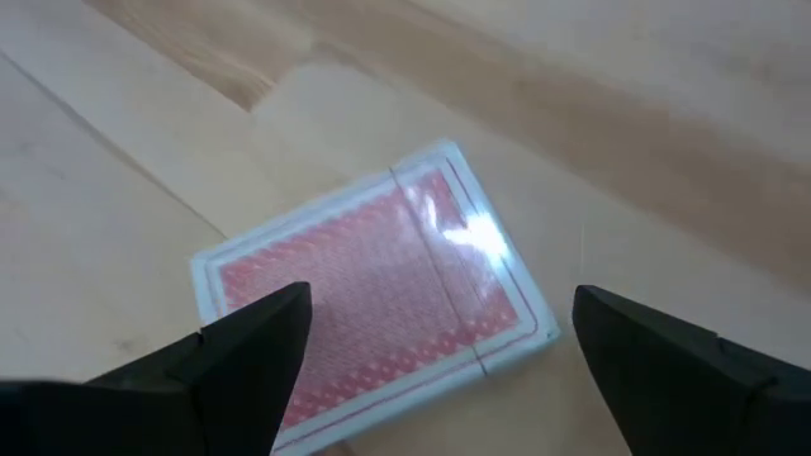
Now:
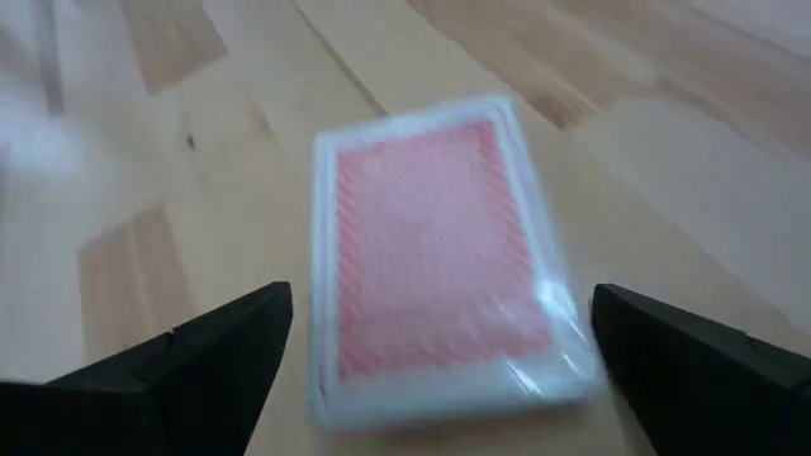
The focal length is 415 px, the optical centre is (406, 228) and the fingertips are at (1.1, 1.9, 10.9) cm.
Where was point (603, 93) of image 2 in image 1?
[276, 67]
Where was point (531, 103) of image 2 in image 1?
[224, 93]
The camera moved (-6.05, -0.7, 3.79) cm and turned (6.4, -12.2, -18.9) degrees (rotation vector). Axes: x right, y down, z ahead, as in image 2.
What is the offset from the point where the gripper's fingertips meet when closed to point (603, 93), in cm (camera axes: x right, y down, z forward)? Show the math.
Same point in image 1: (276, 67)
Lens distortion: small
Without the rotation = (276, 67) rotated by (-6.4, 12.2, 18.9) degrees = (417, 105)
Parallax in x = 417 - 603 = -186 px
Pixels from centre = 417 - 406 = 11 px
Depth = (focal length * move right - pixels from centre * move ahead) / parallax = (415 * (-6.05) - 11 * 3.79) / (-186) = (-2510.75 - 41.69) / (-186) = -2552.44 / (-186) = 13.7 cm
Right of the camera = (x - centre x) * depth / focal length = (603 - 406) * 13.7 / 415 = 6.5 cm
Down from the camera = (y - centre y) * depth / focal length = (93 - 228) * 13.7 / 415 = -4.5 cm
From the fingertips = (right, down, depth) - fingertips = (6.5, -4.5, 13.7) - (1.1, 1.9, 10.9) = (5.4, -6.4, 2.8) cm
If I closed now, would that point be between the fingertips? no
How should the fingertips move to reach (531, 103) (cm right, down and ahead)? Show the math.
Same point in image 1: (224, 93)
Lens distortion: small
Without the rotation = (224, 93) rotated by (-6.4, 12.2, 18.9) degrees = (365, 115)
Parallax in x = 365 - 531 = -166 px
Pixels from centre = 365 - 406 = -41 px
Depth = (focal length * move right - pixels from centre * move ahead) / parallax = (415 * (-6.05) - (-41) * 3.79) / (-166) = (-2510.75 - (-155.39)) / (-166) = -2355.36 / (-166) = 14.2 cm
Right of the camera = (x - centre x) * depth / focal length = (531 - 406) * 14.2 / 415 = 4.3 cm
Down from the camera = (y - centre y) * depth / focal length = (103 - 228) * 14.2 / 415 = -4.3 cm
From the fingertips = (right, down, depth) - fingertips = (4.3, -4.3, 14.2) - (1.1, 1.9, 10.9) = (3.2, -6.2, 3.3) cm
If I closed now, would that point be between the fingertips? no
